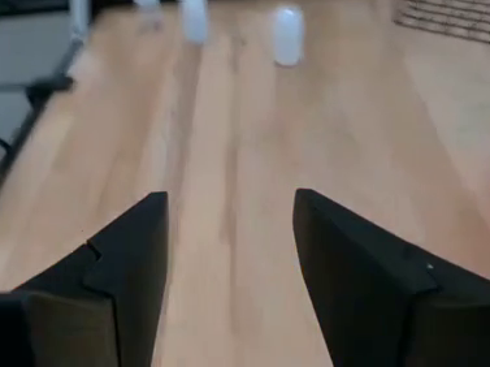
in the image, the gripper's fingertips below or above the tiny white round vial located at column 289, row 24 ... Below.
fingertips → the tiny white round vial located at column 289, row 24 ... 41 cm.
